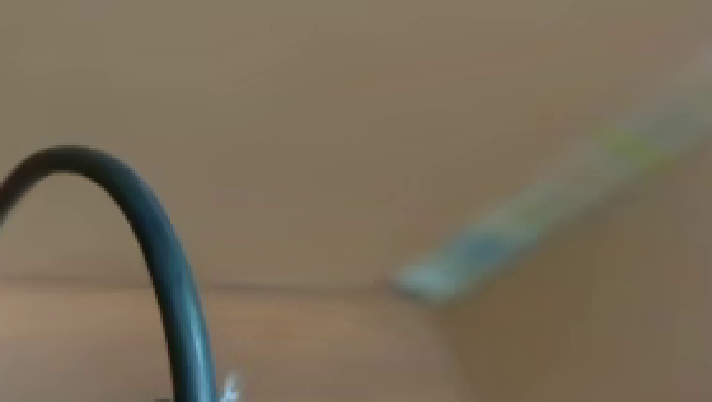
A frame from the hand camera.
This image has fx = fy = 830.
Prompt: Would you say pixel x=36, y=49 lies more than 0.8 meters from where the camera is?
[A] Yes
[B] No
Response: B

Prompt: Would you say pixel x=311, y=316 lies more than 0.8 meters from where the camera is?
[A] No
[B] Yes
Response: B

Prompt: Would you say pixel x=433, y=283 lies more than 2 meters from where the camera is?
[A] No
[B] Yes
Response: A

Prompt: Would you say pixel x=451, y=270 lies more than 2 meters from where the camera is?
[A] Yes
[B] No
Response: B

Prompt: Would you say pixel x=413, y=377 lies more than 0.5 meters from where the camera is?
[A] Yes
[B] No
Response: A

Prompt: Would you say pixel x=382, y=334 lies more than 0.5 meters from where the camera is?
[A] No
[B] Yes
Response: B

